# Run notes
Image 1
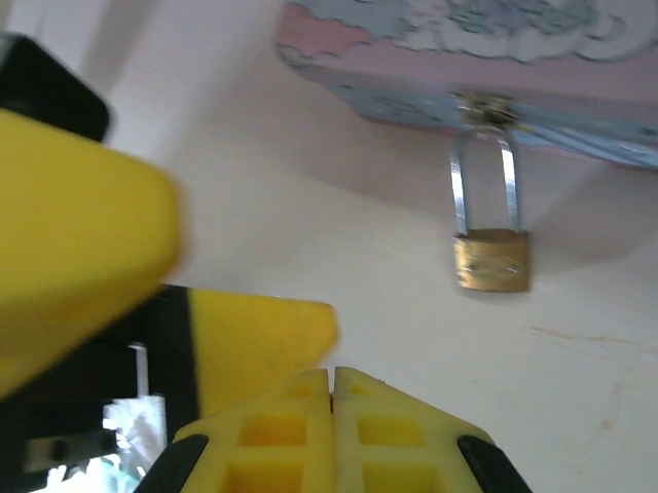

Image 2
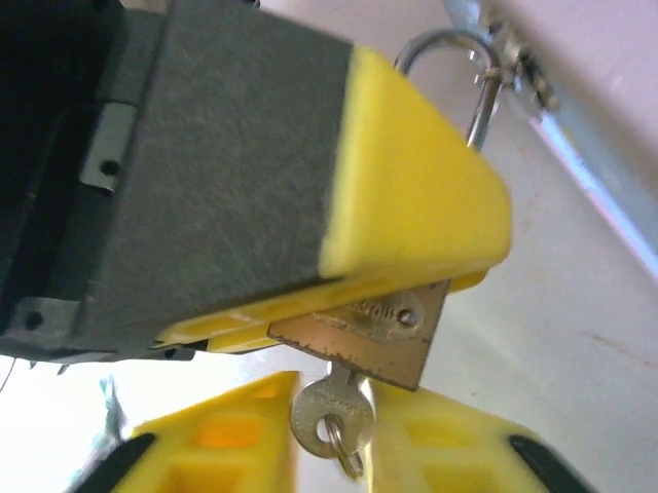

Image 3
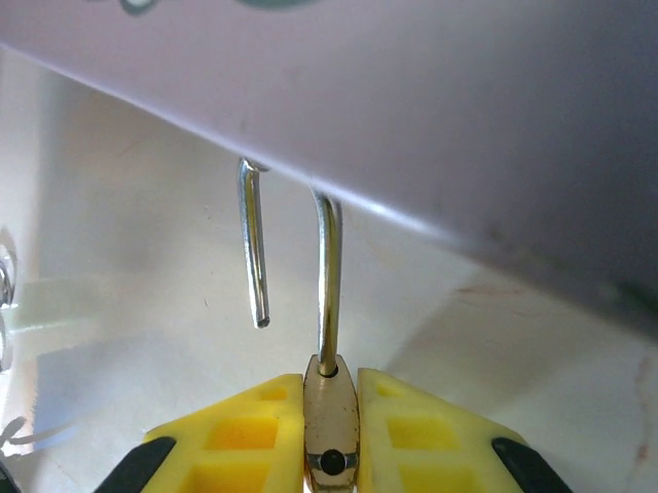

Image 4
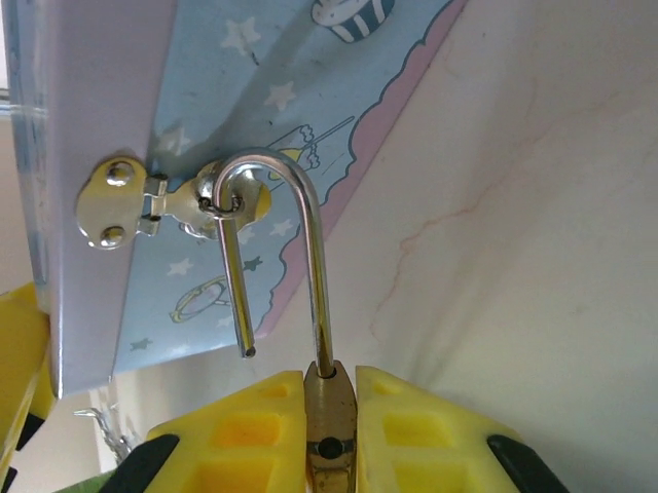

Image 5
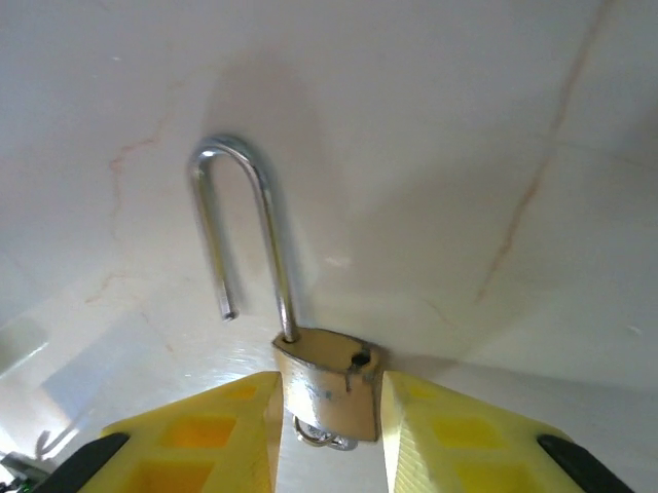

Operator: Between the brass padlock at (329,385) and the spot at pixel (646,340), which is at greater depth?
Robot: The brass padlock at (329,385).
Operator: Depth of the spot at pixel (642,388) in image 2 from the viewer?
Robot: Roughly 9.8 cm.
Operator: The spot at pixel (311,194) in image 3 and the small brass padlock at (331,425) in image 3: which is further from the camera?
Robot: The spot at pixel (311,194) in image 3.
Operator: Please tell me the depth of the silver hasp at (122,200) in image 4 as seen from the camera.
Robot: Roughly 7.7 cm.
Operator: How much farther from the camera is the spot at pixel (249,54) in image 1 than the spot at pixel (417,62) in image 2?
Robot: 10.0 cm.
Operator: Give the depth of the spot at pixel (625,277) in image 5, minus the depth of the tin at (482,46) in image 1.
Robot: -5.6 cm.
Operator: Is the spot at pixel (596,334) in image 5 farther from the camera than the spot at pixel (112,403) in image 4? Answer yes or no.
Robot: No.
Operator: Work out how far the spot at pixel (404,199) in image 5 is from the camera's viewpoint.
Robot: Roughly 7.9 cm.
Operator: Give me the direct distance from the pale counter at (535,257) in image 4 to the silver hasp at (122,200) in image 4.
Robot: Roughly 8.1 cm.
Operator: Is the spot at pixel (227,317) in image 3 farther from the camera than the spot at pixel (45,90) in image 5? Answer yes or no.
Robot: Yes.
